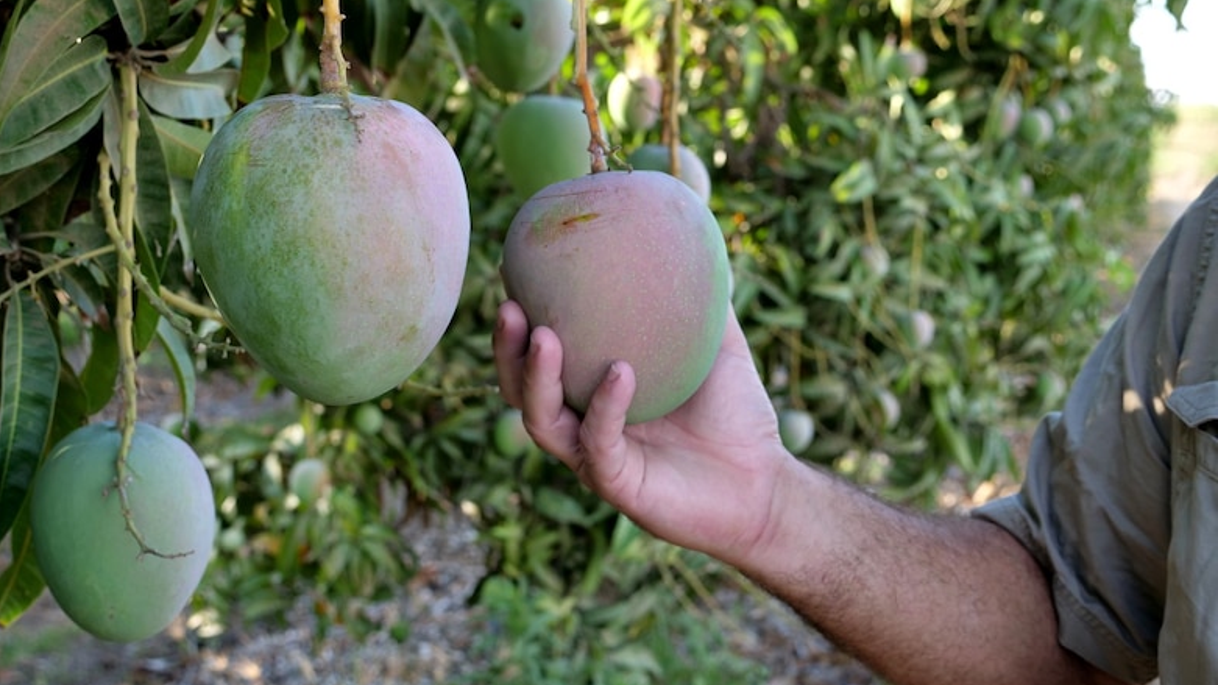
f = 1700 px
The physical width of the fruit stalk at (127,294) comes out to 0.006 metres.
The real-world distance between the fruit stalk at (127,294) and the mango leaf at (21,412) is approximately 0.095 metres.
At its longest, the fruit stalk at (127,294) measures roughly 0.210 metres.
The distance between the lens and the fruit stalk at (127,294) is 0.726 metres.
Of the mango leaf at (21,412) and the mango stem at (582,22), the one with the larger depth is the mango leaf.
